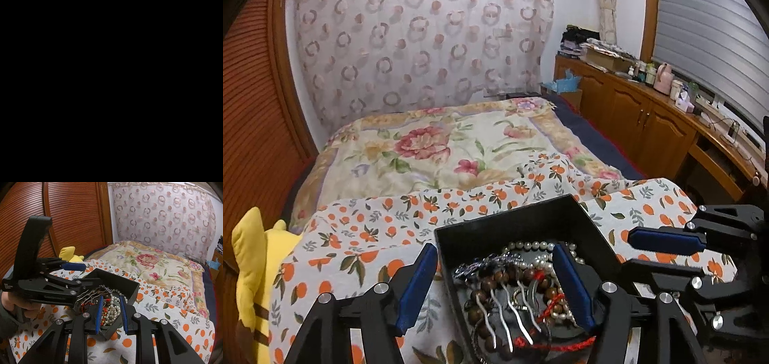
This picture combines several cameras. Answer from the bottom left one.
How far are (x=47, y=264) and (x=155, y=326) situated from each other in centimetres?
19.0

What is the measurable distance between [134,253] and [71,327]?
42.71 inches

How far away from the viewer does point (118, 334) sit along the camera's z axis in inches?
5.91

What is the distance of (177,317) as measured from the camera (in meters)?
0.152

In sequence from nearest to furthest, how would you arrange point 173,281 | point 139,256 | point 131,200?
point 173,281 → point 139,256 → point 131,200

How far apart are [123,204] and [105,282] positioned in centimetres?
206.0

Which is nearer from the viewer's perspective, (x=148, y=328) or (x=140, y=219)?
(x=148, y=328)

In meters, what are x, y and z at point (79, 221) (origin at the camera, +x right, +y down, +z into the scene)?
(-0.358, -0.578, 0.820)

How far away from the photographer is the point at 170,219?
117.9 cm

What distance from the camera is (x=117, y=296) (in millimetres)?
229

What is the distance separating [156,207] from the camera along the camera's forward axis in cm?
121.9

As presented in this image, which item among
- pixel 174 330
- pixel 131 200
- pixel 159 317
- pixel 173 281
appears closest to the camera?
pixel 174 330

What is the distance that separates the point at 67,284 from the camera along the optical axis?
0.354 ft

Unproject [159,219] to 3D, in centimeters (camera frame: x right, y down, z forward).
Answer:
(94.6, -106.8, 133.2)

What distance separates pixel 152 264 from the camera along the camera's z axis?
0.841 metres

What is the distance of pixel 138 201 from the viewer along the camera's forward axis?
1347 millimetres

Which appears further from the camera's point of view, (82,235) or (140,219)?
(140,219)

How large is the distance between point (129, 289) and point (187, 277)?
802 mm

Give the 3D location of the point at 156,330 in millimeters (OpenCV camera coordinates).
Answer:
(41, 51, 60)

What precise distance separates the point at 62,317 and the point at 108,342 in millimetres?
133

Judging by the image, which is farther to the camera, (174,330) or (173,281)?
(173,281)

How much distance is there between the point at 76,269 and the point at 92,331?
156mm

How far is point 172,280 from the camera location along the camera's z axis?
628 mm
